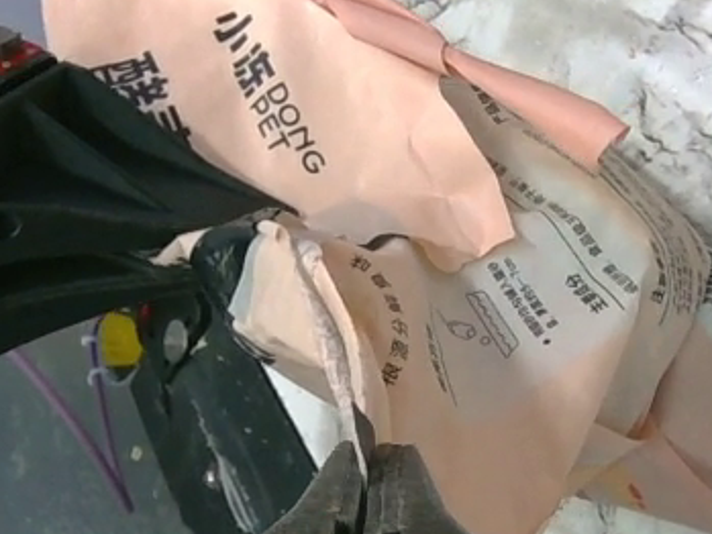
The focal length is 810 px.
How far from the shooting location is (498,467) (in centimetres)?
16.9

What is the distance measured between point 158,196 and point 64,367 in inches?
20.78

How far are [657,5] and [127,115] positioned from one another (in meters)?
0.200

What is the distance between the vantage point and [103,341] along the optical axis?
0.646 metres

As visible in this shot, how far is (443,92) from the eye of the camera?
24.2cm

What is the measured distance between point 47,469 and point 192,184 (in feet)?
1.846

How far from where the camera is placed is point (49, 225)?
208 millimetres

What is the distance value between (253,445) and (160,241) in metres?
0.274

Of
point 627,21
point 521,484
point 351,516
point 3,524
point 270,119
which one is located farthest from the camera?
point 3,524

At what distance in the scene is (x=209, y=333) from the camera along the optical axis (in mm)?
532

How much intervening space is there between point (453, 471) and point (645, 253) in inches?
3.37

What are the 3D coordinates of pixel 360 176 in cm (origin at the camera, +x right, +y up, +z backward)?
(0.2, 2.6, -23.8)

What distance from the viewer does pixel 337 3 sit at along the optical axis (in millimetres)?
261

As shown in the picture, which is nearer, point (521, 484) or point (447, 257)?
point (521, 484)

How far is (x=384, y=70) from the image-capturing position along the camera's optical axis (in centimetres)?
24.7

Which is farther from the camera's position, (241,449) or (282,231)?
(241,449)

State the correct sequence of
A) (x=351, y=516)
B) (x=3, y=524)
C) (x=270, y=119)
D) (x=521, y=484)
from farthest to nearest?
(x=3, y=524) > (x=270, y=119) > (x=521, y=484) > (x=351, y=516)

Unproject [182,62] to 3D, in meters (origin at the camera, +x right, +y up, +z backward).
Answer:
(-0.052, 0.062, -0.256)

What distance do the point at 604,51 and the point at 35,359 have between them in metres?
0.619

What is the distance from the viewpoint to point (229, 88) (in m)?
0.252

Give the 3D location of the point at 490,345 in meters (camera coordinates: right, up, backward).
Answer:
(0.033, -0.019, -0.192)

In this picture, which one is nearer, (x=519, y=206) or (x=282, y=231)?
(x=282, y=231)

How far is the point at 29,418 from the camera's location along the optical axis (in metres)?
0.765
